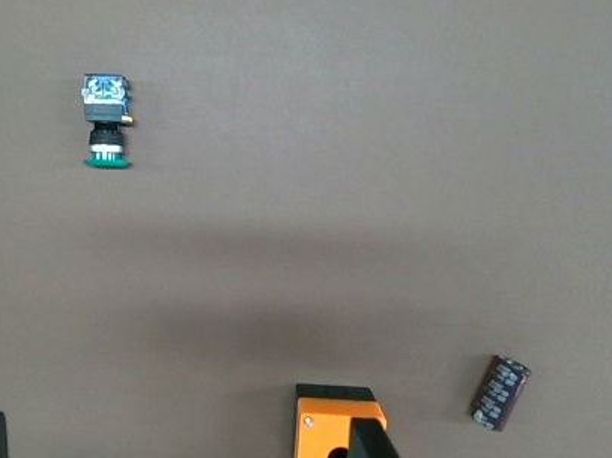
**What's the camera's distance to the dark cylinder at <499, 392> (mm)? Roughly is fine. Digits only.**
512

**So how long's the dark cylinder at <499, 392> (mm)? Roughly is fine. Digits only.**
65

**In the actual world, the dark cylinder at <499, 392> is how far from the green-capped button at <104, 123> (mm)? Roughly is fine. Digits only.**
420

